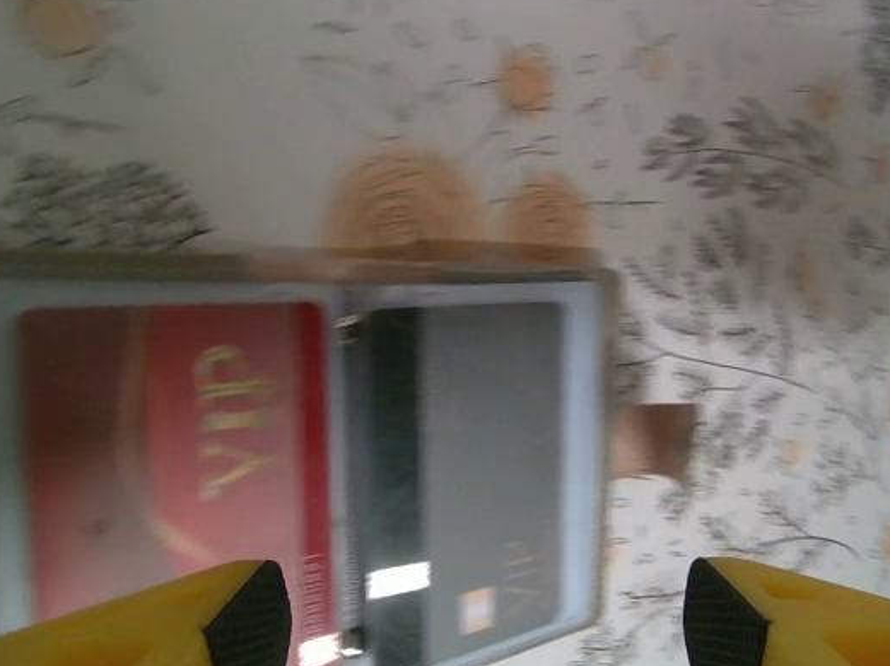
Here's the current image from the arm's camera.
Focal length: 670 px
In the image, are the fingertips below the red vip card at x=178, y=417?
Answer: Yes.
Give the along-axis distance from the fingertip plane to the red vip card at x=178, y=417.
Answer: The red vip card at x=178, y=417: 35 millimeters.
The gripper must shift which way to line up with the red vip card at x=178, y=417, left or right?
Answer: The red vip card at x=178, y=417? left.
